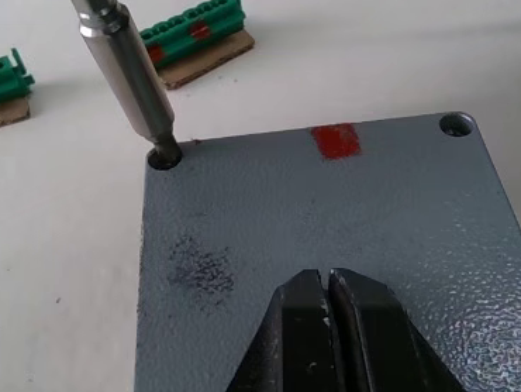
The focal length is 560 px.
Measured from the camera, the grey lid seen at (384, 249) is 107 mm away.
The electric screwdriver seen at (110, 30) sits 104 mm from the camera.
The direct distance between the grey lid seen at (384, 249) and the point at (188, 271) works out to 38 mm.
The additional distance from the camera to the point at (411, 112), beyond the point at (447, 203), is 96 mm.
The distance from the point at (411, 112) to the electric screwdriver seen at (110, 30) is 134 mm.
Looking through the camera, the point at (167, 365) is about 96 mm away.
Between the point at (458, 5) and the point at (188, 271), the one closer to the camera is the point at (188, 271).
